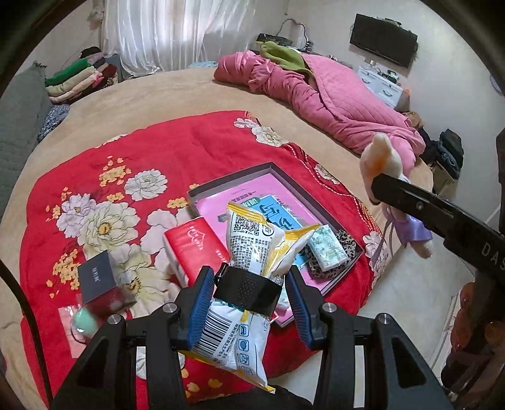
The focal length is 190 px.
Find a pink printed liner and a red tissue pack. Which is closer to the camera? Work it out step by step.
Pink printed liner: pixel (274, 202), depth ≈ 42.5 cm
Red tissue pack: pixel (195, 246), depth ≈ 24.8 cm
Depths: 24.8 < 42.5
Closer to the camera: red tissue pack
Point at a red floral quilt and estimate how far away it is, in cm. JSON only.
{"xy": [157, 151], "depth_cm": 48.8}
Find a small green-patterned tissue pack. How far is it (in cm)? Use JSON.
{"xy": [328, 249], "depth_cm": 31.5}
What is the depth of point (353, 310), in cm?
31.3
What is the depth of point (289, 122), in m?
0.711
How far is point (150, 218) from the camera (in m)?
0.357
